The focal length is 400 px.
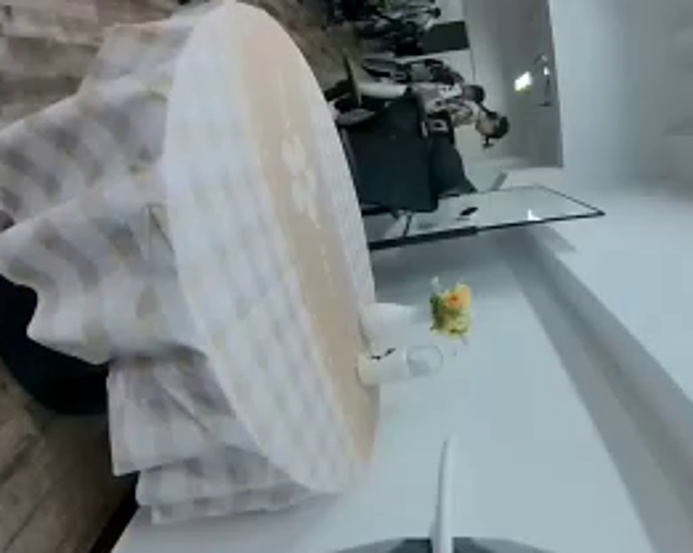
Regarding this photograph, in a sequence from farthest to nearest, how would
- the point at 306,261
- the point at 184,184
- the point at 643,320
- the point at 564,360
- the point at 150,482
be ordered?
1. the point at 564,360
2. the point at 643,320
3. the point at 306,261
4. the point at 150,482
5. the point at 184,184

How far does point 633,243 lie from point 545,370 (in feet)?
3.06

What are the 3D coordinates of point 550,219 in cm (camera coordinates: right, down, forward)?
(85.3, -26.3, 155.8)

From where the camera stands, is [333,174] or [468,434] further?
[333,174]

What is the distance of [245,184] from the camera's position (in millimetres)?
594

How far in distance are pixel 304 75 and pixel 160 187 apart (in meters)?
0.68

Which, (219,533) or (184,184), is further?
(219,533)

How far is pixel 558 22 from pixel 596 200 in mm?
1534

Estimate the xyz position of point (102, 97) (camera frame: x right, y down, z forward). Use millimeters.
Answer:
(-305, -224, 465)

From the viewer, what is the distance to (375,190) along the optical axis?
5.691 feet

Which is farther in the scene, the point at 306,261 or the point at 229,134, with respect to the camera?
the point at 306,261

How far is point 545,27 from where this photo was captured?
2.79 meters

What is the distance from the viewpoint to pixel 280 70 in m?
0.80

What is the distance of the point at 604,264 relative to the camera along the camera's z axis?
1351 millimetres

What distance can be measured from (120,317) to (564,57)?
353.0 centimetres

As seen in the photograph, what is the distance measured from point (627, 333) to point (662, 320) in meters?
0.12

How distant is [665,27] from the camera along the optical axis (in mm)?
2423

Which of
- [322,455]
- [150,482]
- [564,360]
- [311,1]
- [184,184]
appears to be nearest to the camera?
[184,184]

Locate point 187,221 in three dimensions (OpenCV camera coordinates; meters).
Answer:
(-0.175, -0.061, 0.444)

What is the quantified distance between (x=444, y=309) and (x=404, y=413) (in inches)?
12.78

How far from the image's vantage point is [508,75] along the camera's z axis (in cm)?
443.4

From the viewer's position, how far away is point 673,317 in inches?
34.94

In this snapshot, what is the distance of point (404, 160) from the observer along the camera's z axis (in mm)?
1853
